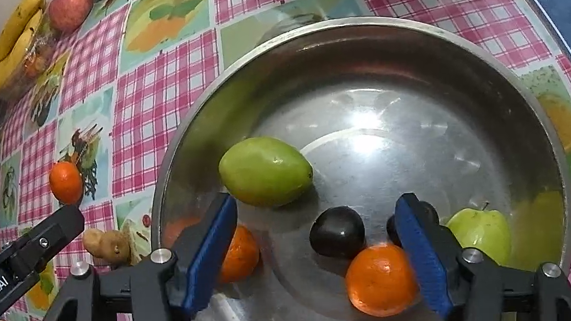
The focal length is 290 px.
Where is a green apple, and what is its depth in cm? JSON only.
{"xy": [483, 237], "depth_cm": 10.6}
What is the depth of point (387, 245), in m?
0.13
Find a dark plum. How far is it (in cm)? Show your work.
Position in the image: (336, 230)
Edges: (309, 233), (365, 233)
Apparent size = 365 - 309 = 56 px
Real size ≈ 2.8 cm
Distance from the camera = focal length * real size / apparent size = 290 * 2.8 / 56 = 14.5 cm
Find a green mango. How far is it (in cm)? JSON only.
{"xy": [264, 171], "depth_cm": 14.1}
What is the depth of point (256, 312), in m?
0.15
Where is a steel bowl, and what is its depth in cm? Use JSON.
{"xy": [363, 28], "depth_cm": 16.5}
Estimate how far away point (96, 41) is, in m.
0.28
